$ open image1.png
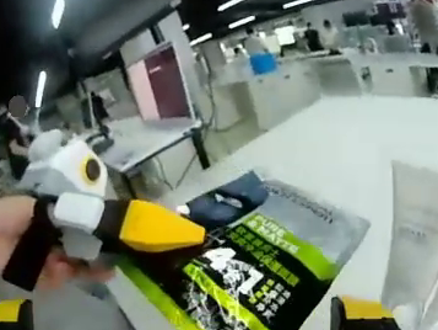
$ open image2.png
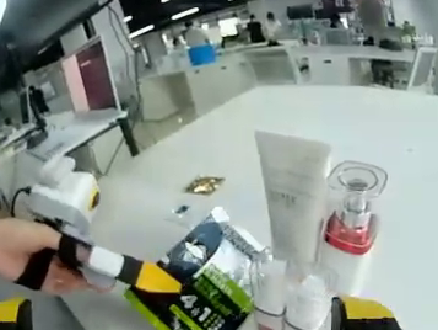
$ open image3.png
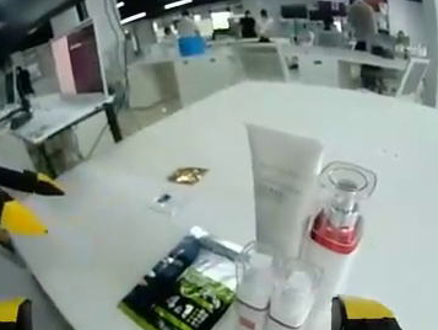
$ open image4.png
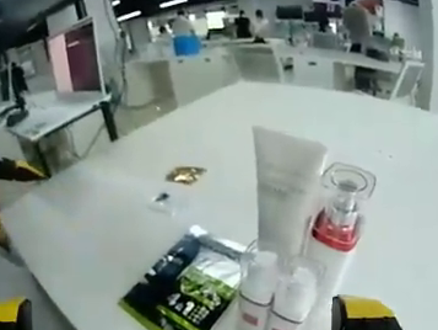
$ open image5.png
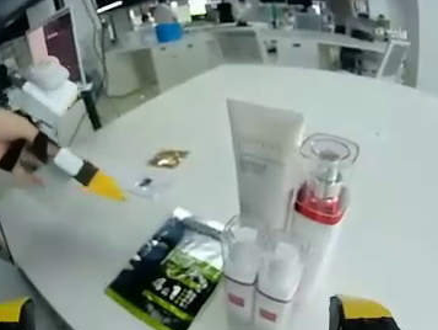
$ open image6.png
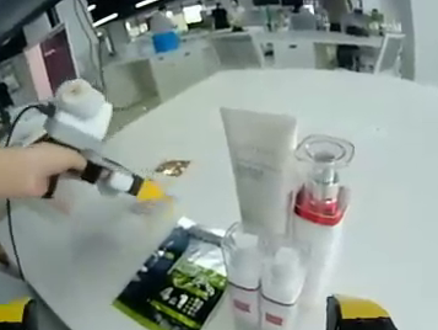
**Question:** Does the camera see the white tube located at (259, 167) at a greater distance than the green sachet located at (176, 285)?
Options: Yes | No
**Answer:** No

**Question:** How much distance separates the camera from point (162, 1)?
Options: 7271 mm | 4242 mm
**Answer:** 4242 mm

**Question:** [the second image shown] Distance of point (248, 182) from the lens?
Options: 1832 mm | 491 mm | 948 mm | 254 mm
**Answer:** 491 mm

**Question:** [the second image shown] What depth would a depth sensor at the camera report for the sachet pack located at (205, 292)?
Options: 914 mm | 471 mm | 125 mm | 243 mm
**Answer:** 243 mm

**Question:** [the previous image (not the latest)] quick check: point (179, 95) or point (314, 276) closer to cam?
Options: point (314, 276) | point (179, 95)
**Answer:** point (314, 276)

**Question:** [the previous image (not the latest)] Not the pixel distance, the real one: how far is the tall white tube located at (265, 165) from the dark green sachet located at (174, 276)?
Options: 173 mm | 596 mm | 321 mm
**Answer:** 173 mm

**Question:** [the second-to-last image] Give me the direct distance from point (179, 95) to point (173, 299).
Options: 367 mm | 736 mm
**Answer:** 736 mm

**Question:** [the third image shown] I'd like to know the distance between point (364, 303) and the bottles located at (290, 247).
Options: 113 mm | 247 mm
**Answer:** 113 mm

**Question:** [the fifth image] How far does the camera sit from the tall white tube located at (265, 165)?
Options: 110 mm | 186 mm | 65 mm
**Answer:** 186 mm

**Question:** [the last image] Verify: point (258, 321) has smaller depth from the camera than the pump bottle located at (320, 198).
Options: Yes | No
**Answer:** No

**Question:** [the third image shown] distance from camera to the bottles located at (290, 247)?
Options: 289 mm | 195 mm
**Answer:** 195 mm

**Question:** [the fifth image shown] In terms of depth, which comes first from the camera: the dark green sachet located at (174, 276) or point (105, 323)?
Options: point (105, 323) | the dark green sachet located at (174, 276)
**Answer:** point (105, 323)

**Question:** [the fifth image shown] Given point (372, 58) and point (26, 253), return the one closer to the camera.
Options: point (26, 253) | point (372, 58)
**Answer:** point (26, 253)

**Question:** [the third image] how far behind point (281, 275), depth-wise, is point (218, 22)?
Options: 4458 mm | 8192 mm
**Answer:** 4458 mm

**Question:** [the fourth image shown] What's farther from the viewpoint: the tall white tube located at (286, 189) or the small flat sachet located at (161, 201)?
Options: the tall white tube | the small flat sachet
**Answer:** the small flat sachet

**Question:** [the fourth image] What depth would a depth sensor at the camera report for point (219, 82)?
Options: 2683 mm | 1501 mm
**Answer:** 2683 mm

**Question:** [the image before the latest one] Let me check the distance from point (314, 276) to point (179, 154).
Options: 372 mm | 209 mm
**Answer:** 372 mm

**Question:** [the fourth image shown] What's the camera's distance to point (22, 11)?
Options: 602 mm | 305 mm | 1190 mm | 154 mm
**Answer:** 602 mm

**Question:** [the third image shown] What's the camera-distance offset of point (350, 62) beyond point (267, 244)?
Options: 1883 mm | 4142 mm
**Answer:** 1883 mm

